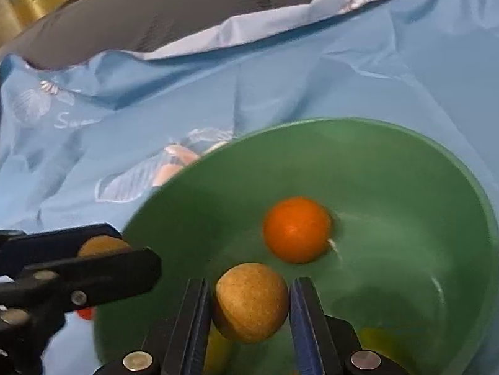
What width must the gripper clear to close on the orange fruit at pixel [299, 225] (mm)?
45 mm

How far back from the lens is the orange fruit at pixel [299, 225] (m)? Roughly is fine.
0.24 m

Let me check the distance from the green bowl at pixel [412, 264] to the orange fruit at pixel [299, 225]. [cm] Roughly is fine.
8 cm

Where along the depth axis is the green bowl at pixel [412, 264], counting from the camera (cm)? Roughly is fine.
22 cm

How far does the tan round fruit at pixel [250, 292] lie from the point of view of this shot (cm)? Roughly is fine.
11 cm

